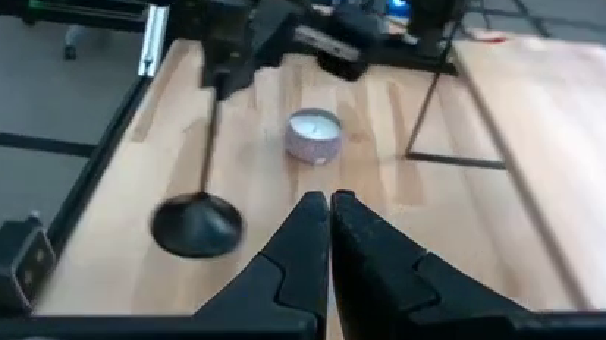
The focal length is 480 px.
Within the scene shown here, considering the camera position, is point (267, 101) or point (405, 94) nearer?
point (267, 101)

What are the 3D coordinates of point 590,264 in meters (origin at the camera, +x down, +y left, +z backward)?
(0.049, -0.150, -0.256)

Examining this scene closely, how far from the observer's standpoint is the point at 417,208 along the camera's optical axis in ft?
1.586

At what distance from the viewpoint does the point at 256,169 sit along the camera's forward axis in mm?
491

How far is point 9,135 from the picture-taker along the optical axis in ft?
5.511

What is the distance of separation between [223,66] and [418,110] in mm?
382

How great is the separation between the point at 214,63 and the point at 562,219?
0.733 ft

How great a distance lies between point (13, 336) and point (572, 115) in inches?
16.18

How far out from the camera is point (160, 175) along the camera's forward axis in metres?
0.466

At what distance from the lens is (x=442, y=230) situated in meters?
0.466

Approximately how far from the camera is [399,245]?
0.259 ft

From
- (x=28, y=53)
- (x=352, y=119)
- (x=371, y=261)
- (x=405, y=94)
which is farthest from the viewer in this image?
(x=28, y=53)

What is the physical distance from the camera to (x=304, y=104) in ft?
1.939

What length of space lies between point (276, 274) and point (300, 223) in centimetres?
1.9

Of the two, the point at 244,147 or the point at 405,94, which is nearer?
the point at 244,147

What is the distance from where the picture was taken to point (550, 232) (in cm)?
27.3

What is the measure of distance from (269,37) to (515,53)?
0.254 meters

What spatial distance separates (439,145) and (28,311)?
441mm

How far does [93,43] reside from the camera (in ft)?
7.278

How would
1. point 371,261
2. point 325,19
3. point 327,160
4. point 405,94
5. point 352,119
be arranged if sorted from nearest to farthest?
point 371,261
point 325,19
point 327,160
point 352,119
point 405,94

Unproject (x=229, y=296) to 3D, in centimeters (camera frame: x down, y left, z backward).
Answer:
(1.6, 1.0, -6.4)

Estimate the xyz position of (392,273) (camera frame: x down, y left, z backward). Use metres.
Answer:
(0.015, -0.013, -0.070)

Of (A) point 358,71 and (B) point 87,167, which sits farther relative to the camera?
(B) point 87,167
